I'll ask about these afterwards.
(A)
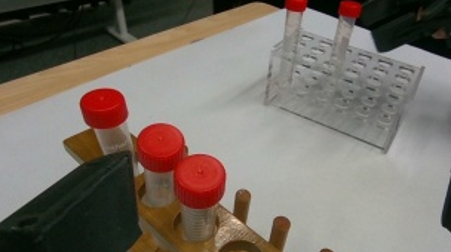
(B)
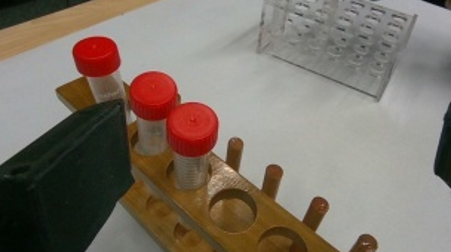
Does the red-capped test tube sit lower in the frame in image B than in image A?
no
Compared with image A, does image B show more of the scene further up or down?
down
